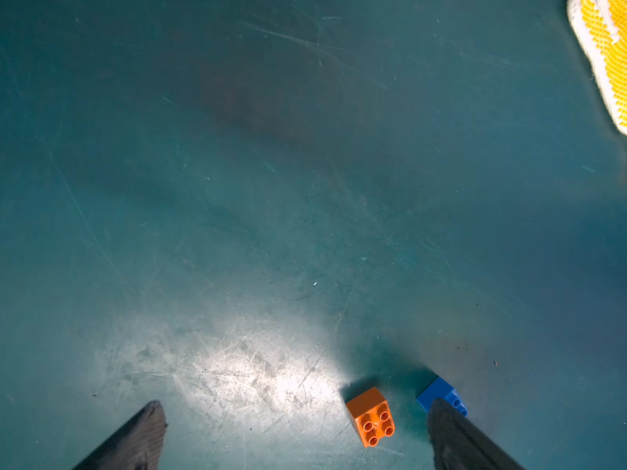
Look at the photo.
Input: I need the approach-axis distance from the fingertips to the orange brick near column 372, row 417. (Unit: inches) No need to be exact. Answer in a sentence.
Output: The fingertips would come level with the orange brick near column 372, row 417 after a forward move of 3 inches.
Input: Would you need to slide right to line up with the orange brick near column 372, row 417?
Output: yes
